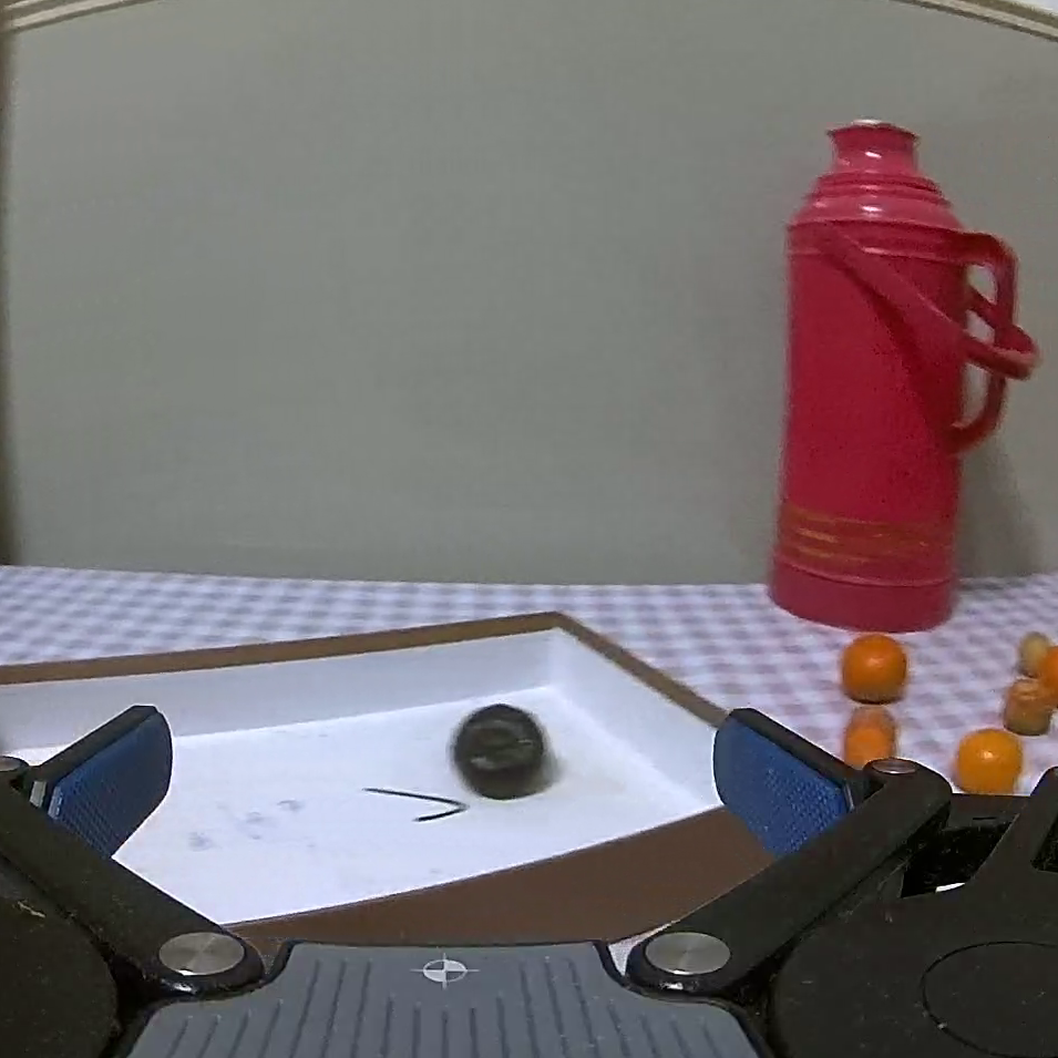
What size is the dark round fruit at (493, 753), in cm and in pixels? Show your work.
Physical size ≈ 4.1 cm
Edge pixels: (452, 762), (546, 743)
Size in pixels = √((546 − 452)² + (762 − 743)²) = 96 px
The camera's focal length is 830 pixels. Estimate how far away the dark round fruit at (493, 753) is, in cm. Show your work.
Depth = focal length × physical size / size in pixels = 830 × 4.1 / 96 = 35.4 cm
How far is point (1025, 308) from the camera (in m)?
0.614
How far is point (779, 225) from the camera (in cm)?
62.6
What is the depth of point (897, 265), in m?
0.479
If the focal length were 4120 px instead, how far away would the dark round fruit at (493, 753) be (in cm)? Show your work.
Depth = focal length × physical size / size in pixels = 4120 × 4.1 / 96 = 176.0 cm
